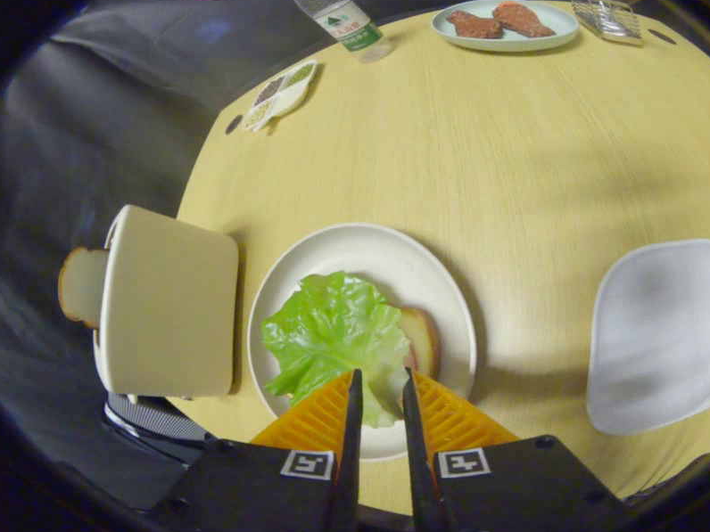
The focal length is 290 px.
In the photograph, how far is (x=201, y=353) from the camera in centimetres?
28.6

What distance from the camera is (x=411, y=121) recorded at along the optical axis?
10.64 inches

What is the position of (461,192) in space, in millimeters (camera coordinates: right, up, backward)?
(86, 69, -222)

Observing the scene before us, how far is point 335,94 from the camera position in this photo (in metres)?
0.361

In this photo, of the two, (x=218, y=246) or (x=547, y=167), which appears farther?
(x=218, y=246)

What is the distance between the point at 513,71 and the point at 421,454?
1.230 ft

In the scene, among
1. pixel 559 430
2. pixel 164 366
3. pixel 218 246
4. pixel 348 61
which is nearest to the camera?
pixel 559 430

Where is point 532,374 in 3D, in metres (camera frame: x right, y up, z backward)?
(0.117, -0.086, -0.158)

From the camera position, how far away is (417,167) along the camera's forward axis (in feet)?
0.826

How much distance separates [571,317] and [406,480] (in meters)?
0.202

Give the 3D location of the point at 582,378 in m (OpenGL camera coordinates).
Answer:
(0.148, -0.088, -0.136)

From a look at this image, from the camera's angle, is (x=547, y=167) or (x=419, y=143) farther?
(x=419, y=143)

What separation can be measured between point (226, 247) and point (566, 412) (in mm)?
391

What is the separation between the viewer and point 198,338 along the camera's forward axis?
286 millimetres

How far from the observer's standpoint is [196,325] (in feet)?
0.943

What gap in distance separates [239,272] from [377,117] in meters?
0.276

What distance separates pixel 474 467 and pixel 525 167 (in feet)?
0.763

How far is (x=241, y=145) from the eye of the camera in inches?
18.84

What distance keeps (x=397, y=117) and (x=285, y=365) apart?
0.307m

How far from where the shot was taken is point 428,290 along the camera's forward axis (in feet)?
0.672

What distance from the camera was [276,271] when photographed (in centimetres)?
27.1

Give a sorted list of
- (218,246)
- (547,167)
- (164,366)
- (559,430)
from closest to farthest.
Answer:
(559,430)
(547,167)
(164,366)
(218,246)
